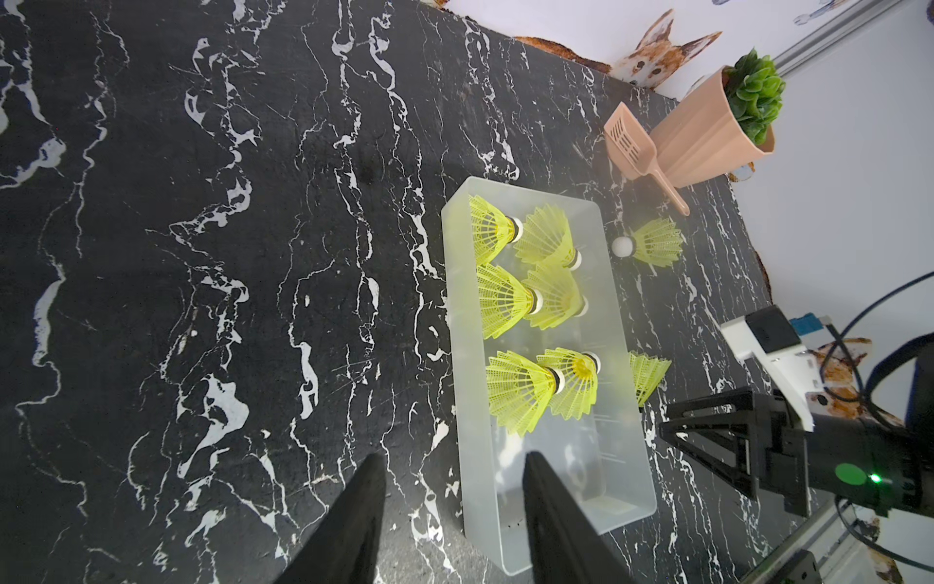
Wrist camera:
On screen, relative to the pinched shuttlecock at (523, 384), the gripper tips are lower.
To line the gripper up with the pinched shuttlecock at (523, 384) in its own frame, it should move 5.9 centimeters right and 11.5 centimeters down.
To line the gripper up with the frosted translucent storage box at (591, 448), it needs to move 14.3 centimeters right.
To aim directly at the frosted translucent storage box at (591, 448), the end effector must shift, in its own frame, down.
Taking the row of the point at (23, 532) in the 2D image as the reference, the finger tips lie above it.
